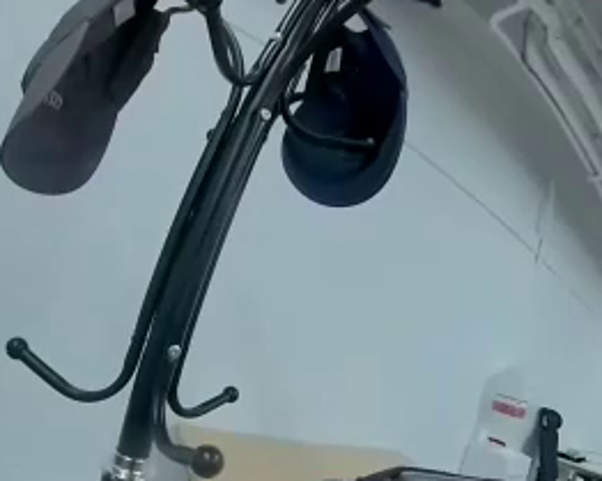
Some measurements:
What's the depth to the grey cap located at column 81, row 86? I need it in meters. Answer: 0.387 m.
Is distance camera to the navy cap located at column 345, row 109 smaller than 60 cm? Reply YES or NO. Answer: YES.
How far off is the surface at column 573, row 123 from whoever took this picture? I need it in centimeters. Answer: 170.2 cm.
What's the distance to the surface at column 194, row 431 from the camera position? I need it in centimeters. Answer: 101.9 cm.
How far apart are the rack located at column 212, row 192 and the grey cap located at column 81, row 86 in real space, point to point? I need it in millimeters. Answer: 233 mm.
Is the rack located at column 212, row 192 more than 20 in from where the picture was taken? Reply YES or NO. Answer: NO.
